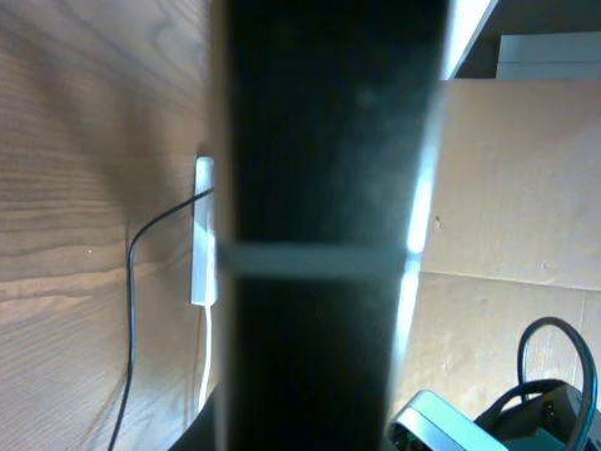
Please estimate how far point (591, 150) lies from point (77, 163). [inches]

34.9

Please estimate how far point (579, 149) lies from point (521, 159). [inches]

3.9

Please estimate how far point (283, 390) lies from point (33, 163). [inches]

11.9

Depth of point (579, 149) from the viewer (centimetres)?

80.8

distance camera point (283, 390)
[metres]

0.058

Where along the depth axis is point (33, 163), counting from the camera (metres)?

0.282

